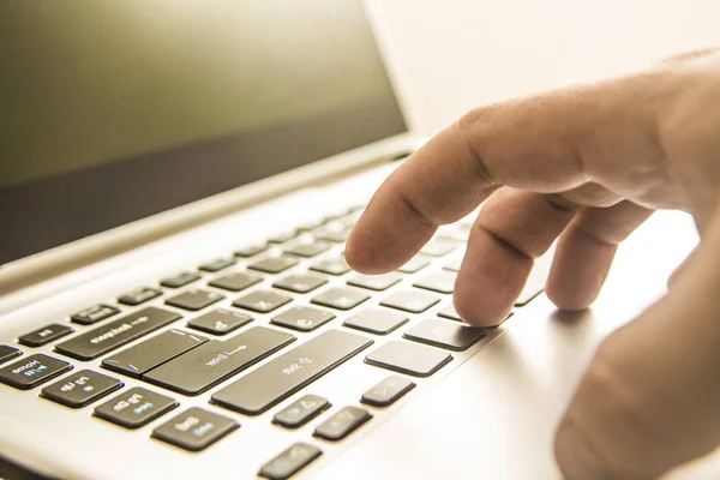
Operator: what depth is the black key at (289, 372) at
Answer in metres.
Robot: Close to 0.249 m.
